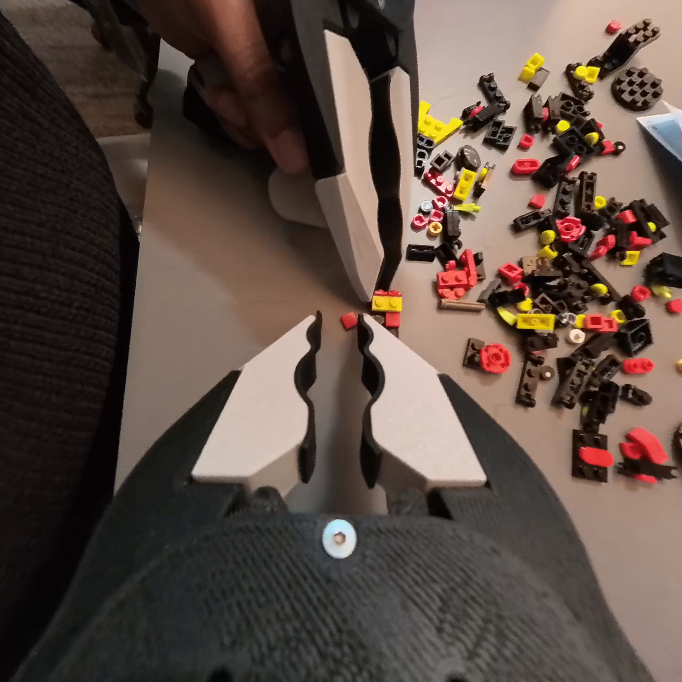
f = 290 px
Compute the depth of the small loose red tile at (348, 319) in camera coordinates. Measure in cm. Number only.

15.8

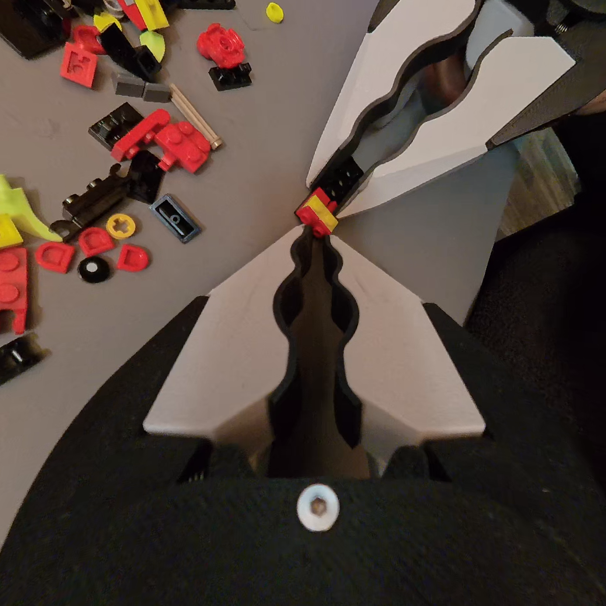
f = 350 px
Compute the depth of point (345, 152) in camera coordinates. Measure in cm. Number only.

14.0

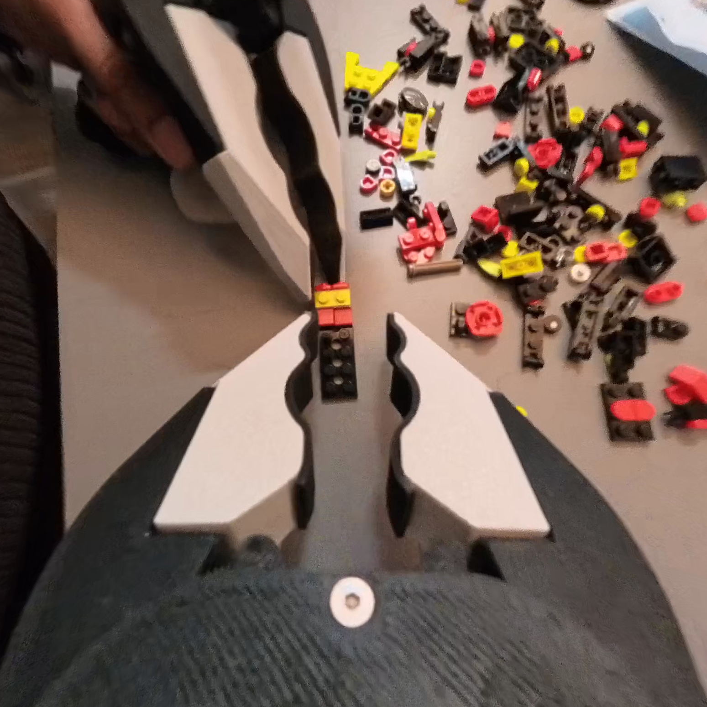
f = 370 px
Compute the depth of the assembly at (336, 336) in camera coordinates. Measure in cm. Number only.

16.8

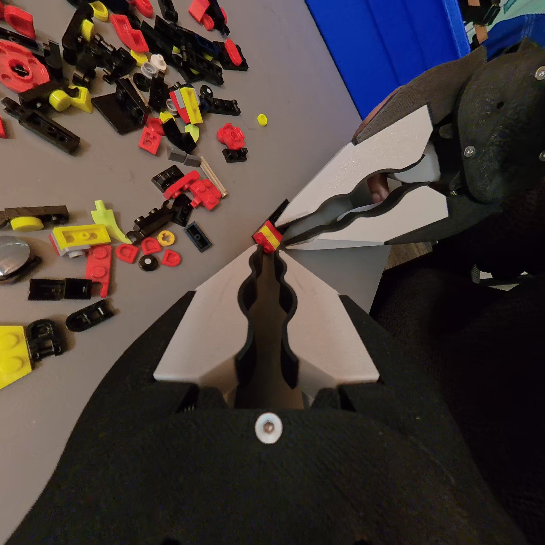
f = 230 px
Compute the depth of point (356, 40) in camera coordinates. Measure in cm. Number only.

24.8

